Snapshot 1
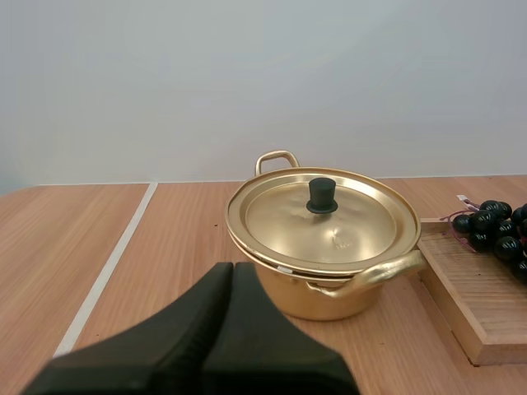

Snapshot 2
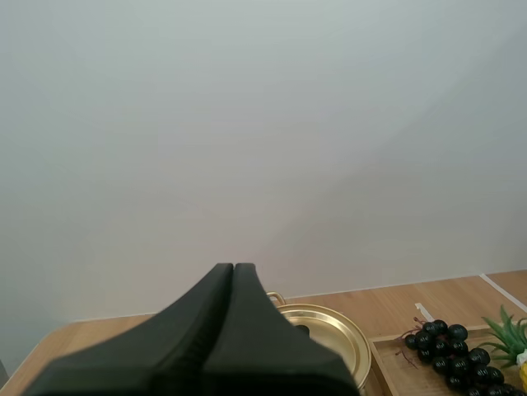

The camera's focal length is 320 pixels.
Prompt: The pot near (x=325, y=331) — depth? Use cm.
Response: 43.1

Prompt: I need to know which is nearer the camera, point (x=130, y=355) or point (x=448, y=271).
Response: point (x=130, y=355)

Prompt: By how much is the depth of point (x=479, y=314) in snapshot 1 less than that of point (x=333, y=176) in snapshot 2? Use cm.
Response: 27.1

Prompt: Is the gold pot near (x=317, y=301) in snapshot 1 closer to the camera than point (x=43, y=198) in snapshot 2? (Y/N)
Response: Y

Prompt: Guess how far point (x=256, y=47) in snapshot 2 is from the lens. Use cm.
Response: 46.1

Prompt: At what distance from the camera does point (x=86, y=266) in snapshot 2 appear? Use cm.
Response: 56.0

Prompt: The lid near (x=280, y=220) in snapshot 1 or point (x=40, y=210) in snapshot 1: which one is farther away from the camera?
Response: point (x=40, y=210) in snapshot 1

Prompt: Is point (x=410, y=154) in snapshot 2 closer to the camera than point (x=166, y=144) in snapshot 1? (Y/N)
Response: N

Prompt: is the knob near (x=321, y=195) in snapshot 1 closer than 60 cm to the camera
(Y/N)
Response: Y

